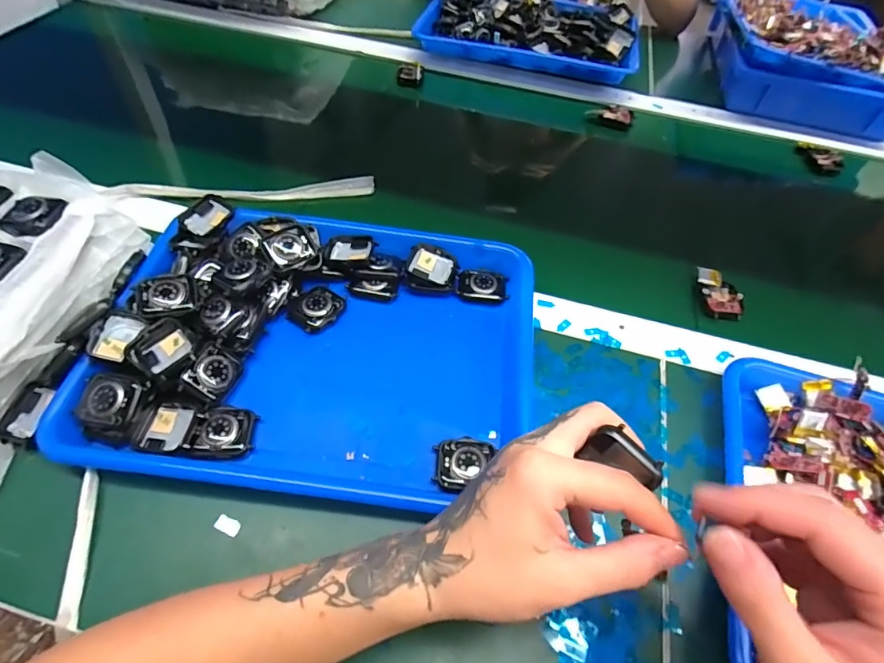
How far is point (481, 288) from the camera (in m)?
0.433
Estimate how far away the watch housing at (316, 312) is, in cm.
41.1
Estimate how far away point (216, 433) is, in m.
0.328
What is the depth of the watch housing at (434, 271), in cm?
43.9
